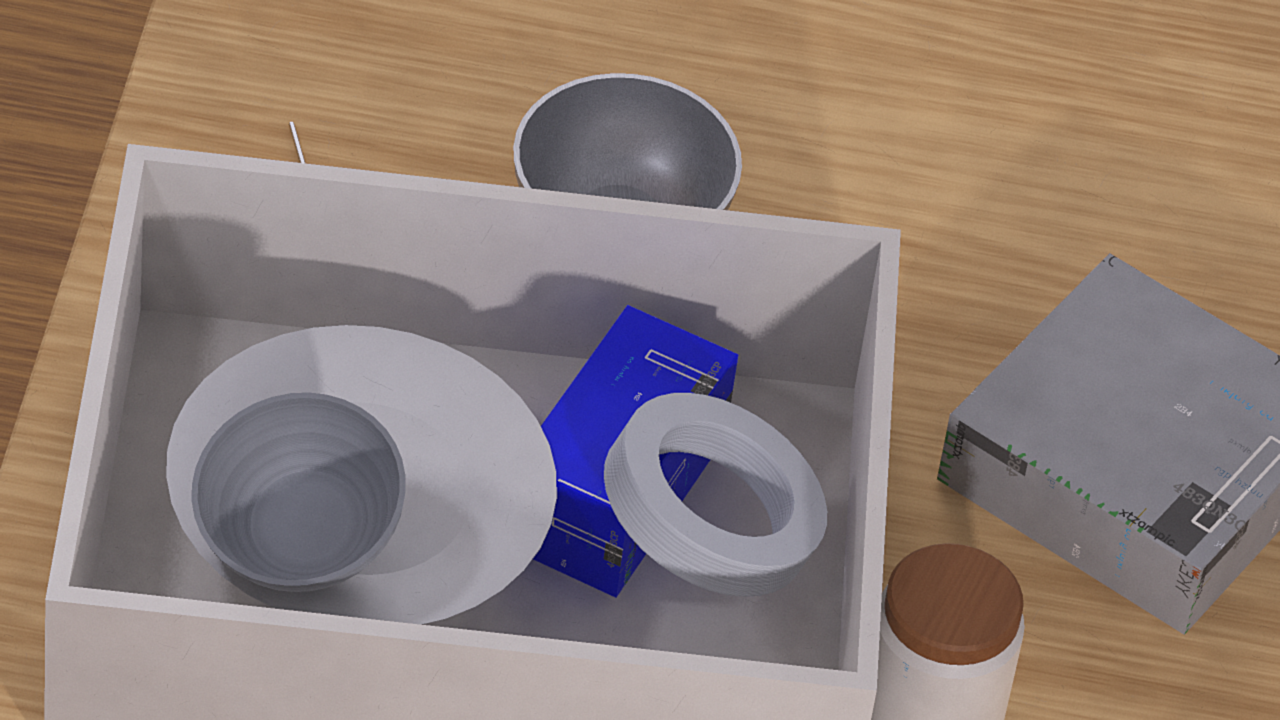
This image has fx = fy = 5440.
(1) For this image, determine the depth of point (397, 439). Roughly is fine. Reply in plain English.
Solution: Approximately 275 centimetres.
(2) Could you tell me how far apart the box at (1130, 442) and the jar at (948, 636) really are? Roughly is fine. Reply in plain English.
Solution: About 20 centimetres.
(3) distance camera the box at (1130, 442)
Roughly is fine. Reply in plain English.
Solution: Roughly 281 centimetres from the viewpoint.
